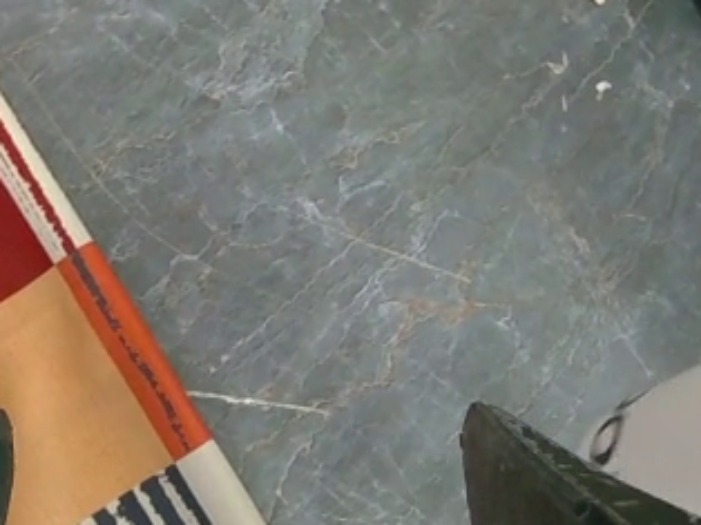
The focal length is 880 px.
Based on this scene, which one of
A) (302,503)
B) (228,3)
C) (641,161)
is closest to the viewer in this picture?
(302,503)

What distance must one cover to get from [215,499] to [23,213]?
0.137 metres

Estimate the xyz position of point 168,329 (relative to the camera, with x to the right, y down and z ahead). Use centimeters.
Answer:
(-7.6, 2.8, 36.0)

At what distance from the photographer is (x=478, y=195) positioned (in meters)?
0.414

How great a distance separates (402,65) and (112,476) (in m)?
0.226

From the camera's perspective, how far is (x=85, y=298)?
338mm

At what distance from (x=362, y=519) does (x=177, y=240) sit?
142 mm

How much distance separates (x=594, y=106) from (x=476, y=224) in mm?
89

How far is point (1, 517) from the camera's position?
0.133m

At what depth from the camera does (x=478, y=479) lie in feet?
0.459

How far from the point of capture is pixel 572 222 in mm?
426

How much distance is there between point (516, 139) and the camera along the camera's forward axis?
426mm

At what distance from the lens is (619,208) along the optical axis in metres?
0.435

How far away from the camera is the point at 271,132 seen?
39.1 cm

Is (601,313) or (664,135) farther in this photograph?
(664,135)

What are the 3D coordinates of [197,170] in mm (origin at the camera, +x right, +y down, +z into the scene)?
(-67, -39, 377)

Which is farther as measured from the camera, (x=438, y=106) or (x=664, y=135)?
(x=664, y=135)

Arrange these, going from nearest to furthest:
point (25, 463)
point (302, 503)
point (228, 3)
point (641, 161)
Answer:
point (25, 463) → point (302, 503) → point (228, 3) → point (641, 161)

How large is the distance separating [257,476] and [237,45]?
19.0 cm

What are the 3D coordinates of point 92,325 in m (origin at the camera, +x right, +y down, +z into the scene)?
(-0.102, 0.025, 0.338)

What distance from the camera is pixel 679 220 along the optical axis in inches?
17.44

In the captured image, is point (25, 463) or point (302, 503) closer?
point (25, 463)

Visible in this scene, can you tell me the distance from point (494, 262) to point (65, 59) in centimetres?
21.0
